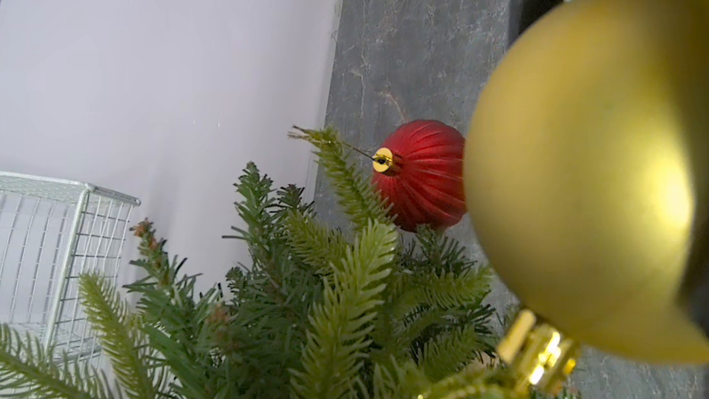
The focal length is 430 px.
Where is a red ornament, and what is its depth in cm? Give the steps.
Location: (418, 160)
Edges: (417, 120), (419, 225)
Span in pixels = √((419 - 417)² + (225 - 120)²) = 105 px
Physical span ≈ 5.0 cm
Depth = focal length × physical span / span in pixels = 430 × 5.0 / 105 = 20.5 cm
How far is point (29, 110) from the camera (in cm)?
39.1
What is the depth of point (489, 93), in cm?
6.7
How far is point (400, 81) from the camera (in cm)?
54.0
